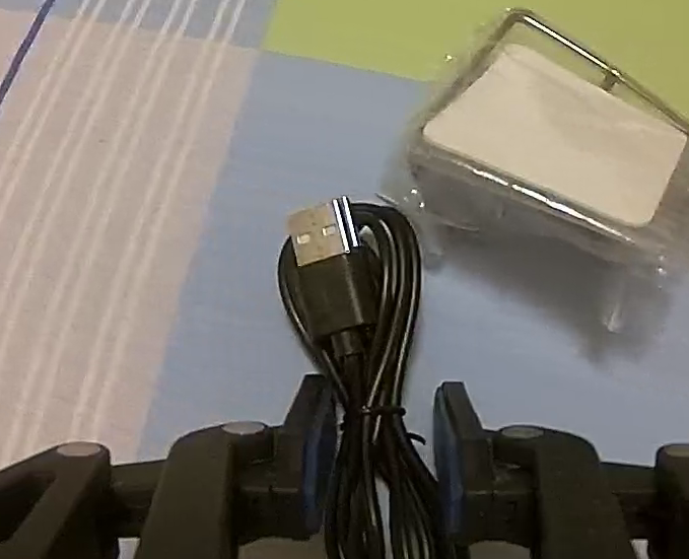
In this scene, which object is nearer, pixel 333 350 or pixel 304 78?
pixel 333 350

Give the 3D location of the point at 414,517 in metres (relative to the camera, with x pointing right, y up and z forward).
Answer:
(0.014, -0.049, 0.149)

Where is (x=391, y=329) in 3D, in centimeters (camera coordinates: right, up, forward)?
(1.0, -1.0, 15.9)

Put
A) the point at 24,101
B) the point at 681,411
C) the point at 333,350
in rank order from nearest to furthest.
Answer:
the point at 333,350 → the point at 681,411 → the point at 24,101

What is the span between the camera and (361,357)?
15.7cm

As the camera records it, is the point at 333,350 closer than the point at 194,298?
Yes

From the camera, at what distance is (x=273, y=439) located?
0.374 ft

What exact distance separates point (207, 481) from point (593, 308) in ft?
0.426

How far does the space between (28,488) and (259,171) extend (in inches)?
4.89

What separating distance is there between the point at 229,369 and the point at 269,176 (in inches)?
2.10

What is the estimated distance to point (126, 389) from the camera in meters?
0.175

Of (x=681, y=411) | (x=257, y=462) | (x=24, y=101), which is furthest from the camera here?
(x=24, y=101)

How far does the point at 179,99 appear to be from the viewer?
20.6cm

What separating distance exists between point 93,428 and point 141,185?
0.214ft

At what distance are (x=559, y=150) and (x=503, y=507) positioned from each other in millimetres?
93

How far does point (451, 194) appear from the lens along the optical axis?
0.172m

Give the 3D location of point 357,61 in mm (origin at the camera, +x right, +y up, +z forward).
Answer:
(3, 64, 216)

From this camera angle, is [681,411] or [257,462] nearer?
[257,462]

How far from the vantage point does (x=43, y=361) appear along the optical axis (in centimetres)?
17.5

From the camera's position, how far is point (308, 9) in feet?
0.731

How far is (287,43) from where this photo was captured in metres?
0.217

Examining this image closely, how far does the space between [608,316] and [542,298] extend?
1.9 cm

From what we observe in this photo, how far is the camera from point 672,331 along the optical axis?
188 mm
